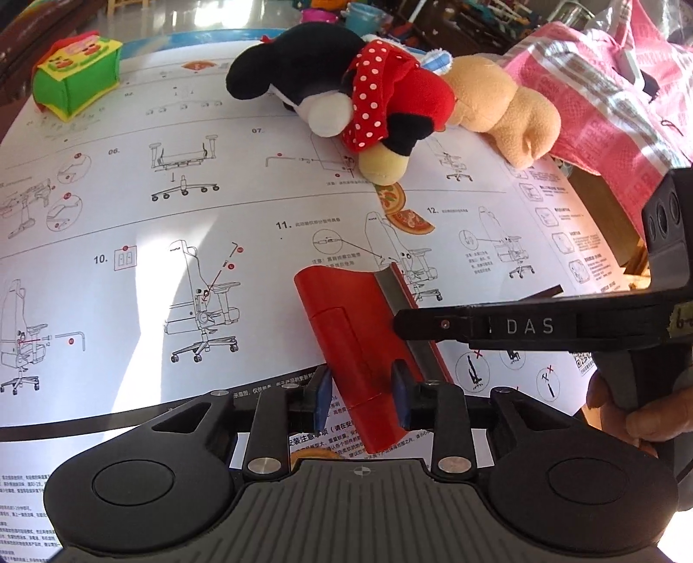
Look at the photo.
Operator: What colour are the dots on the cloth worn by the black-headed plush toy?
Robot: The dots are white.
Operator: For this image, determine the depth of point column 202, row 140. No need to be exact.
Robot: 23 cm
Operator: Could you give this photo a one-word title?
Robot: Assembly
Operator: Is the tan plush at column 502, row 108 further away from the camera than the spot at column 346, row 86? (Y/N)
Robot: Y
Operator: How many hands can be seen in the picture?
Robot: One hand is visible, at the right edge.
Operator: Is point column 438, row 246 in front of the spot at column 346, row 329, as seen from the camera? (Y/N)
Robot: N
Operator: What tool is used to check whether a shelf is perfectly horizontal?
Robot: A spirit level
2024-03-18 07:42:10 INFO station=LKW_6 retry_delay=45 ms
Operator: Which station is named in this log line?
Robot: LKW_6
